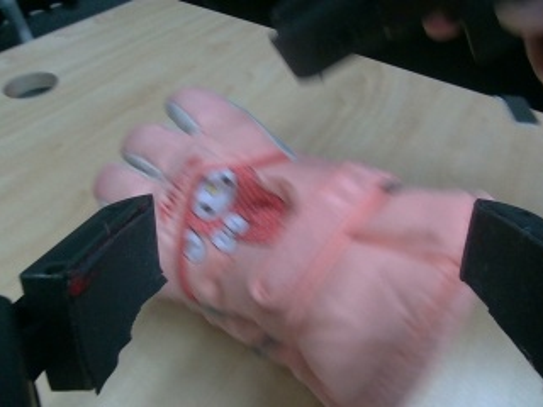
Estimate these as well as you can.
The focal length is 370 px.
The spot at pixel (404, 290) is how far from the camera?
130 millimetres
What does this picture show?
It shows a pink children's-style glove lying on a wooden tabletop between the black jaws of a gripper.
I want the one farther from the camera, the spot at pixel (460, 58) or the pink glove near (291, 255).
the spot at pixel (460, 58)
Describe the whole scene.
A padded pink glove with a red patch and a white cartoon character on it lies on a light wooden table. Black gripper jaws reach in from the left and right edges, and another dark object is held above the table at the top right. The table has a round hole near its upper left, and the image is a bit blurry.
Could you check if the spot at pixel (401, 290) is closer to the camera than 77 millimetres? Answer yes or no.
no
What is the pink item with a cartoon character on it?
A padded glove
